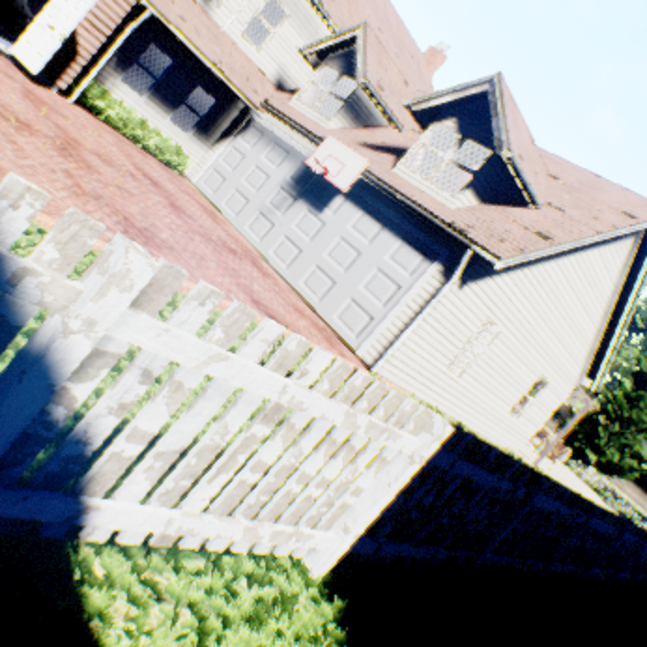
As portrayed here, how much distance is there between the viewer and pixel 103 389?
4104mm

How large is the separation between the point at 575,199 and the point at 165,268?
15609 millimetres

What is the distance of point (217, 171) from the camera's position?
60.0ft

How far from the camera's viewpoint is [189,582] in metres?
3.26

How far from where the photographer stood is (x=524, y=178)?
13429 mm

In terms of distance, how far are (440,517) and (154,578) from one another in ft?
9.03

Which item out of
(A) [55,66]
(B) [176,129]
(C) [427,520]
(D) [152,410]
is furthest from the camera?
(B) [176,129]

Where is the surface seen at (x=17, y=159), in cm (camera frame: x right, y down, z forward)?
(-398, -212, 728)

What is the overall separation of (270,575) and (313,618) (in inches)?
12.7

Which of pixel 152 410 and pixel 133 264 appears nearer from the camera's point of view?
pixel 133 264

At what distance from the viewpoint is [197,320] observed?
2245 millimetres

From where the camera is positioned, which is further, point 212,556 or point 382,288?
point 382,288

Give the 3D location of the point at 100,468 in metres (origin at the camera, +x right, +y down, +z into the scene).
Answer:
(-0.89, 0.56, 2.43)

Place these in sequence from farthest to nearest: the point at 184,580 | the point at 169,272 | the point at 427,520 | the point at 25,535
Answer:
the point at 427,520 → the point at 184,580 → the point at 25,535 → the point at 169,272

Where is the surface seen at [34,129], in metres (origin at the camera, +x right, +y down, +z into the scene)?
(-4.78, -3.18, 9.19)

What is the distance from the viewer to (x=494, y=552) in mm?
6790

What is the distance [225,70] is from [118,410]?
1598cm

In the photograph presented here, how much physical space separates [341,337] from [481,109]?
6.47 m

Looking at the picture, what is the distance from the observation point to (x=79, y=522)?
8.19ft

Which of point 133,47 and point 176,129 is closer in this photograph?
point 133,47

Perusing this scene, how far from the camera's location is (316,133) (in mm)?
16193

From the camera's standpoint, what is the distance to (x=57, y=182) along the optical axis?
25.3 ft

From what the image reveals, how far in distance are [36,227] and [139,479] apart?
4.31 metres
